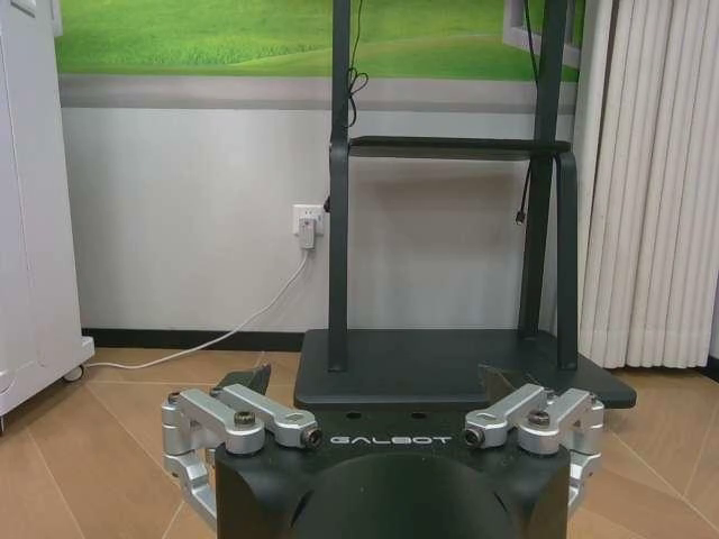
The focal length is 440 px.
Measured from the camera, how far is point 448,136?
1216 mm

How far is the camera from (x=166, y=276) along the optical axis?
4.210 ft

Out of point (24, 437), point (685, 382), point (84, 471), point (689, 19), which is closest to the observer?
point (84, 471)

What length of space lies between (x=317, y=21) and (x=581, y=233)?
34.82 inches

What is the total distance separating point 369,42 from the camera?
3.835 ft

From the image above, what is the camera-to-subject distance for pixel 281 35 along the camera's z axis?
3.820ft

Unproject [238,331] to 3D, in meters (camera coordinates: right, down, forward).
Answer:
(-0.343, 0.175, 1.307)

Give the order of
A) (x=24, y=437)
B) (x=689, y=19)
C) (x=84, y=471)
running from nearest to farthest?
(x=84, y=471) < (x=24, y=437) < (x=689, y=19)

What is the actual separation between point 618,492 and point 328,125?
1041 mm

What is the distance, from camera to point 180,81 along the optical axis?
1.18m

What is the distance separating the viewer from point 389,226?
4.131 ft

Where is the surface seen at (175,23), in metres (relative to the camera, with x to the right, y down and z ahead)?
(-0.472, -0.664, 1.157)

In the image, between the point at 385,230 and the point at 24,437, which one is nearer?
the point at 24,437

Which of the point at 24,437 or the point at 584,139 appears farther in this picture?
the point at 584,139

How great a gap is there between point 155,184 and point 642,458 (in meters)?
1.32

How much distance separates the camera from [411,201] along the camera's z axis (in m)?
1.25

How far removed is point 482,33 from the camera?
1.17 metres

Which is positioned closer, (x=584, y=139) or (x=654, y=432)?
(x=654, y=432)

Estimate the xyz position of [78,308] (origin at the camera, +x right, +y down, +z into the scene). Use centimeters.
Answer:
(-65.6, 8.4, 103.9)

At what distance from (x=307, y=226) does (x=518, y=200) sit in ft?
1.98

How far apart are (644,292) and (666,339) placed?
14.5 cm

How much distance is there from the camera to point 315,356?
3.455ft

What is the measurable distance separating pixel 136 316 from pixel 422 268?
860 mm
